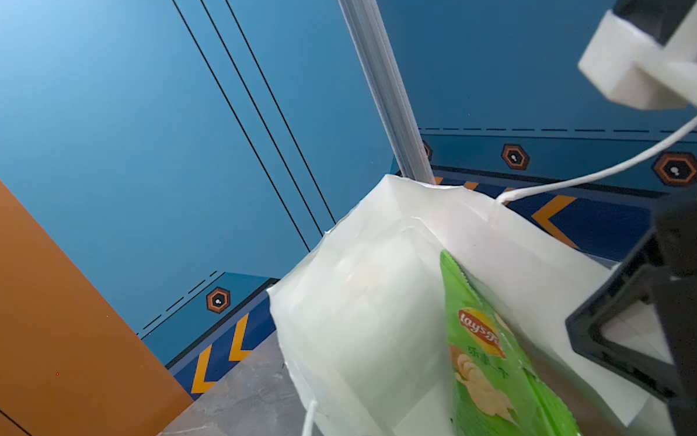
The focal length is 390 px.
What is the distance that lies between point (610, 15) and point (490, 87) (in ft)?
1.59

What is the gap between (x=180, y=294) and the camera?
62.7 cm

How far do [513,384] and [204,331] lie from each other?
0.58 metres

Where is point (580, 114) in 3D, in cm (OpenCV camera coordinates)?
(28.3, -11.8, 53.6)

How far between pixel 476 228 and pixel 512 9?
0.39 m

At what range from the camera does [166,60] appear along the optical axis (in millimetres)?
559

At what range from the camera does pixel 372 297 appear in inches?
11.32

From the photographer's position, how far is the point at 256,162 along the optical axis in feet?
2.18

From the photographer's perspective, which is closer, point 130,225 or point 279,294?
point 279,294

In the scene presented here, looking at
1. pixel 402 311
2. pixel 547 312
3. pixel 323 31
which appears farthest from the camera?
pixel 323 31

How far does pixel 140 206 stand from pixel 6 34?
0.839 ft

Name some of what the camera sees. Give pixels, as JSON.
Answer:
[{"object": "large green snack bag", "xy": [521, 427]}]

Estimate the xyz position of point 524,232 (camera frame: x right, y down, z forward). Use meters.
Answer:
(0.090, 0.008, 0.219)

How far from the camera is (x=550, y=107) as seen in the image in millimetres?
562

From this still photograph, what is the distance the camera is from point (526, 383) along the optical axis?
0.19 meters

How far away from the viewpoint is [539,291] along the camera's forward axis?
0.21 metres

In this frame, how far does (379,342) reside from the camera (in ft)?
0.96
